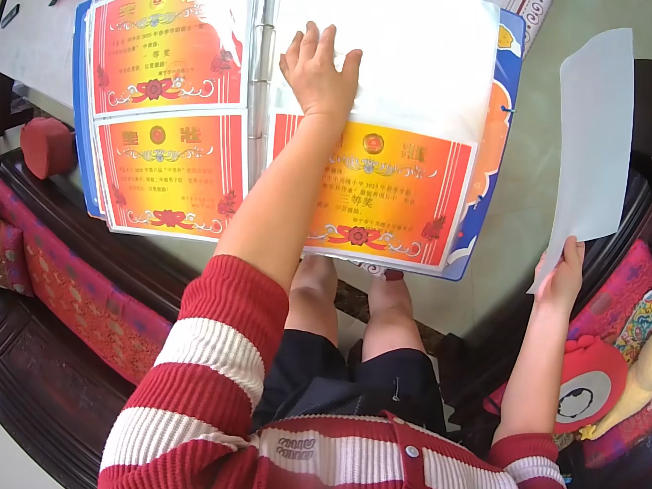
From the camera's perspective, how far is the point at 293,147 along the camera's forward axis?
1.038 feet

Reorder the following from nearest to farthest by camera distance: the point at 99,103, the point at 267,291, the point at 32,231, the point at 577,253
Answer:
the point at 267,291 < the point at 577,253 < the point at 99,103 < the point at 32,231

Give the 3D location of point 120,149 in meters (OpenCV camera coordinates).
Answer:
(-0.340, -0.160, 0.403)

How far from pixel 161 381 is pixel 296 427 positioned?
119 mm

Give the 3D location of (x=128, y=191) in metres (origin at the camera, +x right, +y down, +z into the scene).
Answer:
(-0.345, -0.094, 0.444)

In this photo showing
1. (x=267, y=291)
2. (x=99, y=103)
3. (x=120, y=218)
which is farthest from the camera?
(x=120, y=218)

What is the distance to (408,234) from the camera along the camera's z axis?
1.487 feet

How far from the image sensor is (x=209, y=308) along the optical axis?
0.234 meters

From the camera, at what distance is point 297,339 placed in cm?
55.6

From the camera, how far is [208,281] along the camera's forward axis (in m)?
0.250

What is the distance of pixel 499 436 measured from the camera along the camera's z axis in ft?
1.011

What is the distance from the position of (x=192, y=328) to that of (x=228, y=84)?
0.311 metres

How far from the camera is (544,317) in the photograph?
0.313 meters

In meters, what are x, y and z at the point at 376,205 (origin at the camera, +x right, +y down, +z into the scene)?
(0.075, -0.057, 0.440)

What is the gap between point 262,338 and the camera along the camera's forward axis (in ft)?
0.794

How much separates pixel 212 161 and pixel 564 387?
0.925 metres

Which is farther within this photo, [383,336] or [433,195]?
[383,336]

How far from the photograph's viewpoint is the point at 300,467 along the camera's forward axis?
0.574 feet

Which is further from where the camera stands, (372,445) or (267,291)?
(267,291)

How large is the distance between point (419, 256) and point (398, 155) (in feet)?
0.526

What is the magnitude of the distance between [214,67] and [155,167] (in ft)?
0.611

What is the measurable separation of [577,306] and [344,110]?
0.783m

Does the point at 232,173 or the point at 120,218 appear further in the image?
the point at 120,218
